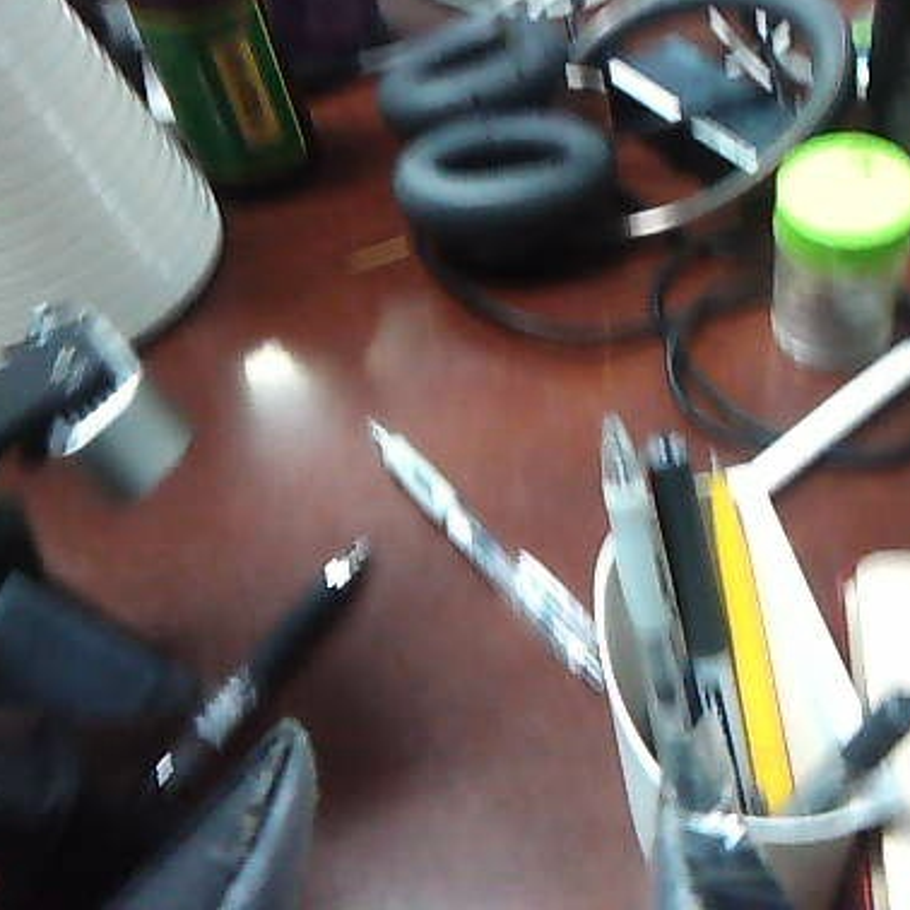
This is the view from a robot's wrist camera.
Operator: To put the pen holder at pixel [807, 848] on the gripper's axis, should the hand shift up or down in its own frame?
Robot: Down
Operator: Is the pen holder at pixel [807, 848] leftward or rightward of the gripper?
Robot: Right
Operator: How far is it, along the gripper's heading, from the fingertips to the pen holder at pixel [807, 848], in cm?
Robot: 7.8 cm
